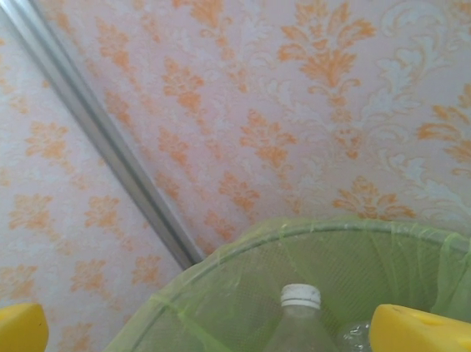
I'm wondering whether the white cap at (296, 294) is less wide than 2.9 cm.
yes
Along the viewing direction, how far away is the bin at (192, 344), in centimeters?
26.2
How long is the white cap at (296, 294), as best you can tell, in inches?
1.2
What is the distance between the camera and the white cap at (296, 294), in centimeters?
26.5
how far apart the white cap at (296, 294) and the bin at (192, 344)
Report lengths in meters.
0.094
